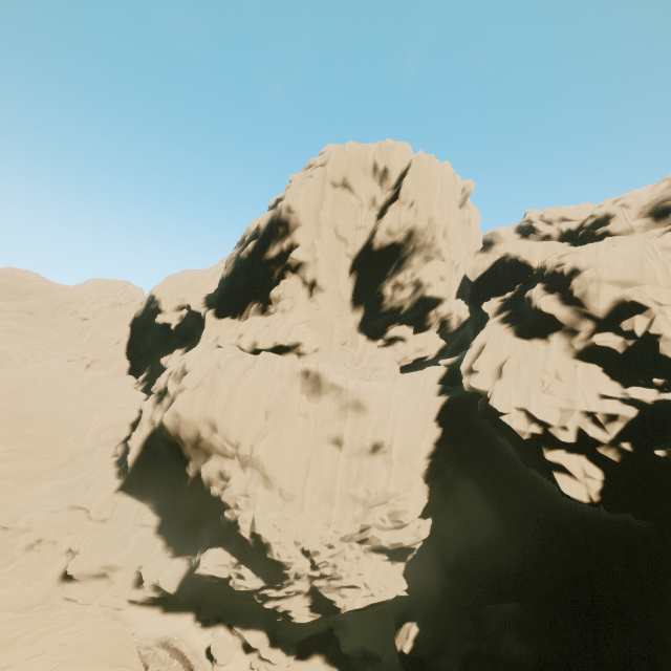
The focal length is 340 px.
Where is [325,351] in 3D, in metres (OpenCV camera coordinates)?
(-0.82, 1.34, 27.67)

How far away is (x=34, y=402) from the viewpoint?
29219 millimetres

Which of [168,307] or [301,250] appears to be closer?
[301,250]

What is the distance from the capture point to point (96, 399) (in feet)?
102

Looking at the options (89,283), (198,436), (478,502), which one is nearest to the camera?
(478,502)

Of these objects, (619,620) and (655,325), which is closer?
(619,620)

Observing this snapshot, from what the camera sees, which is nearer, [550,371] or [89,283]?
[550,371]

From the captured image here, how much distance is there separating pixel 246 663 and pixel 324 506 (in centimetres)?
1000

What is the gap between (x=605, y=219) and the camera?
33281 mm

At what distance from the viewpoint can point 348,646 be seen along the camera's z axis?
20.9 m

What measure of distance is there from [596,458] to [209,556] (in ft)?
70.3

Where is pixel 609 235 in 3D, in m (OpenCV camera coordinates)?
(25.69, -9.38, 31.44)

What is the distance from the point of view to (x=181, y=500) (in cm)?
2425

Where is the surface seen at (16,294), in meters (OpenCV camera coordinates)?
(-40.47, -5.25, 42.53)

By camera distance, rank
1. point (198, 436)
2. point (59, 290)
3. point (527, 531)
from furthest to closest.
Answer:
point (59, 290) → point (198, 436) → point (527, 531)

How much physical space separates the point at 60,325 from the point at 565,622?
182 feet

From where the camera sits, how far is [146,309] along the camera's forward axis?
45.5 metres

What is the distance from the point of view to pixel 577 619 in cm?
1520

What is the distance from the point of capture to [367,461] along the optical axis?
69.9 ft

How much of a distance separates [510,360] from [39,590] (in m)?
34.0

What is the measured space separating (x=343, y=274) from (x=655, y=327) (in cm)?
2057

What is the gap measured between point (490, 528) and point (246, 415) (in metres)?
15.5

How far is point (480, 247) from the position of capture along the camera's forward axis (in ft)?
147
